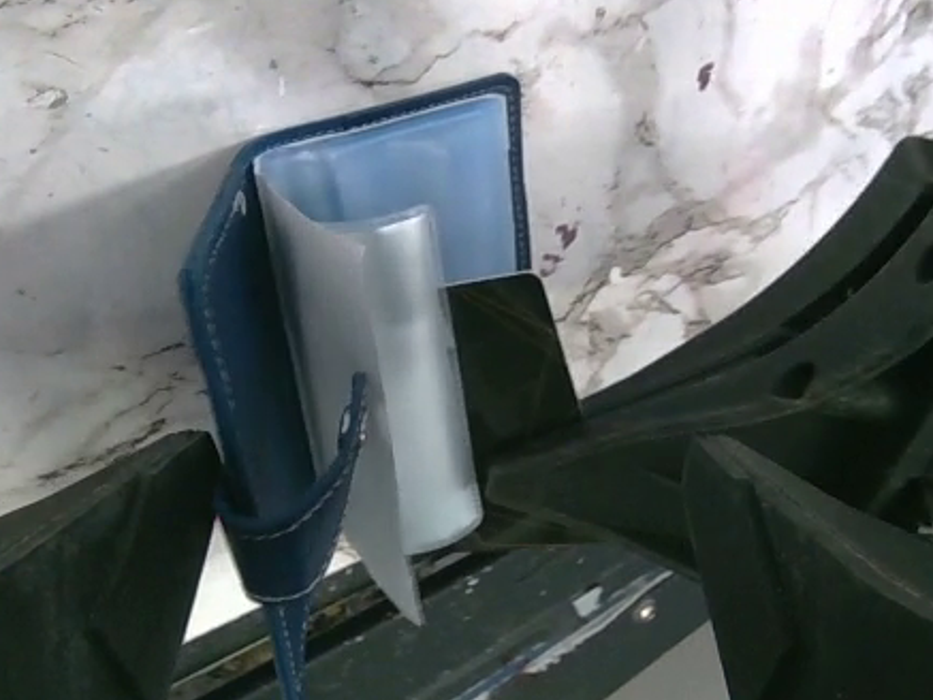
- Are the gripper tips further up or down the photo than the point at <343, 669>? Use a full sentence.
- In the photo, the gripper tips appear further up.
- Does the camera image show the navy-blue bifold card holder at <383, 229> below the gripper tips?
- No.
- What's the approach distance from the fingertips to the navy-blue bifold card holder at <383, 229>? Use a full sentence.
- In the pointing direction, the distance still to close between the jaws and the navy-blue bifold card holder at <383, 229> is 4.9 cm.
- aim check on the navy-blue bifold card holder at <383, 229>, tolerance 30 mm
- Yes.
